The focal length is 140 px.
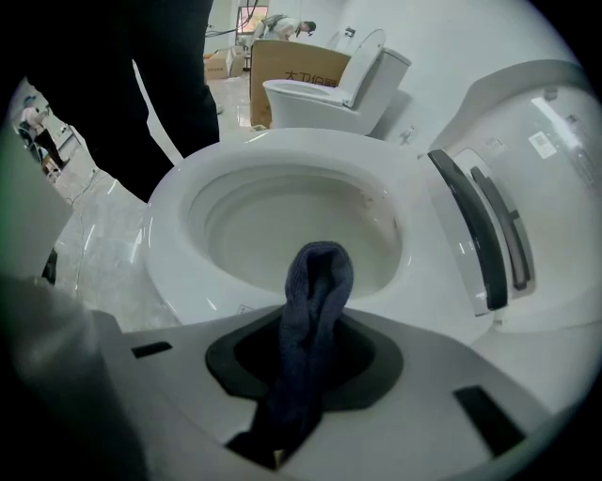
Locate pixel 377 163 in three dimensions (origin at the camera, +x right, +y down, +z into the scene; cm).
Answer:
(13.8, -13.7, 23.0)

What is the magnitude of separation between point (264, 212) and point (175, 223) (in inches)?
8.75

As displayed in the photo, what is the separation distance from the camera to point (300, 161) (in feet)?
0.754

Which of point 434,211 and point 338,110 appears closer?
point 434,211

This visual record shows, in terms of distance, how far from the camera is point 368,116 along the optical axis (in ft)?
1.750

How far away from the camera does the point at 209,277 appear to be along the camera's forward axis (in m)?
0.117

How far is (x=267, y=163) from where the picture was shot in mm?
219

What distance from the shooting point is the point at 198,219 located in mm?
194

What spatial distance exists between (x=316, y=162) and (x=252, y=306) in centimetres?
24.0

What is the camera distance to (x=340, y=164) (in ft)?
0.774

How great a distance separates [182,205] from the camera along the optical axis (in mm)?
145

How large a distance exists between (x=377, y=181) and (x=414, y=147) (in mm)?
501

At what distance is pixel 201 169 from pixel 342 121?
28.09 inches

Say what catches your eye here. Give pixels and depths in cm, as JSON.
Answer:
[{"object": "dark blue cloth", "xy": [316, 305], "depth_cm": 9.0}, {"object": "white toilet seat", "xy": [281, 150], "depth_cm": 21.3}]

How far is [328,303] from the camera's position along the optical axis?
3.45 inches

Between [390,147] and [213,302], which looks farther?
[390,147]

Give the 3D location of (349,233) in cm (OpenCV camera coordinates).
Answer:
(12.5, -1.0, 37.6)

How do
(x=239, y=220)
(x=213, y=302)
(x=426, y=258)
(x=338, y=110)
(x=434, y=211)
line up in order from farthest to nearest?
(x=338, y=110) → (x=239, y=220) → (x=434, y=211) → (x=426, y=258) → (x=213, y=302)
